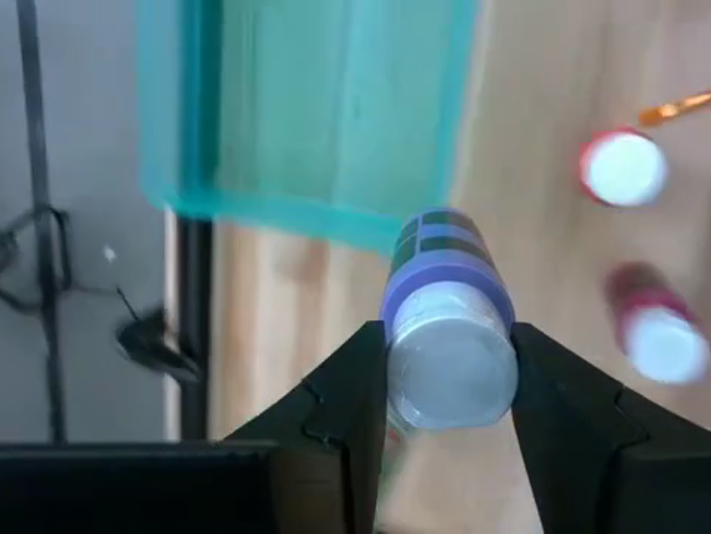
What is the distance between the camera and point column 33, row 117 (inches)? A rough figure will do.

62 inches

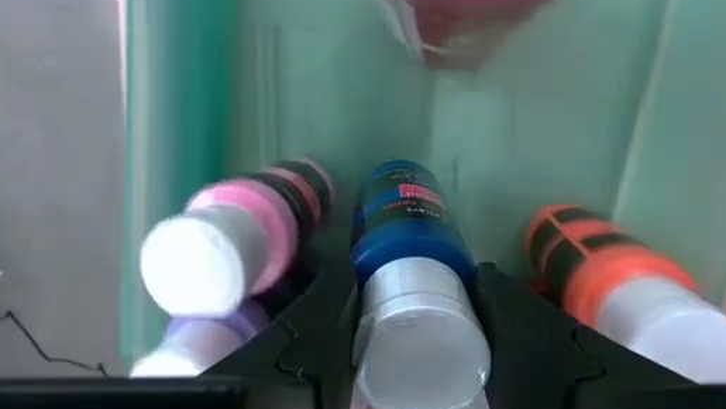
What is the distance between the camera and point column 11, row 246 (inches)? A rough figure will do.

48 inches

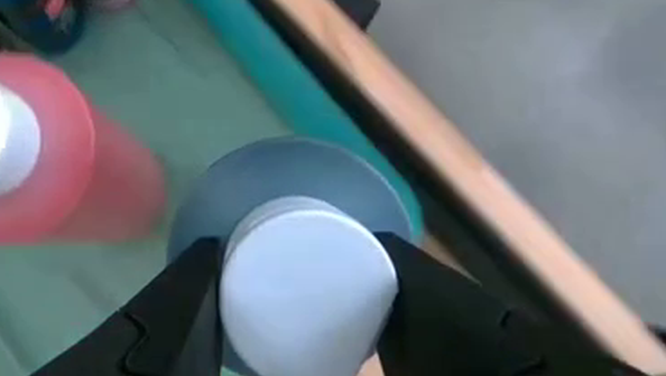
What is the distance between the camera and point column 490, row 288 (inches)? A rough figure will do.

11 inches

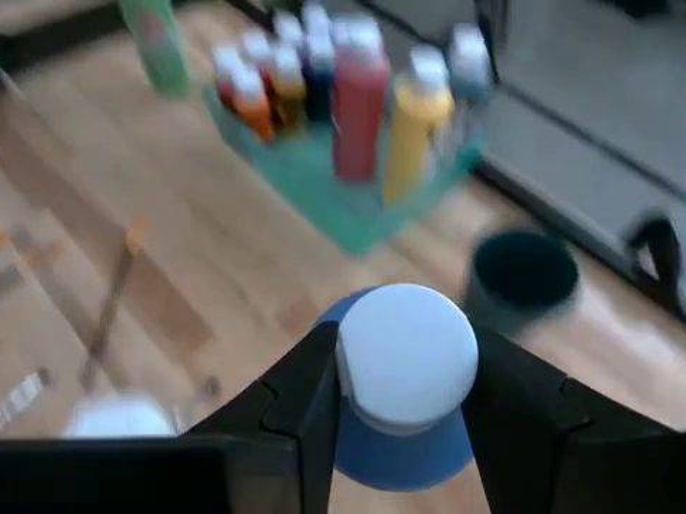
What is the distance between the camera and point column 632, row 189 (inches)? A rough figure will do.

67 inches

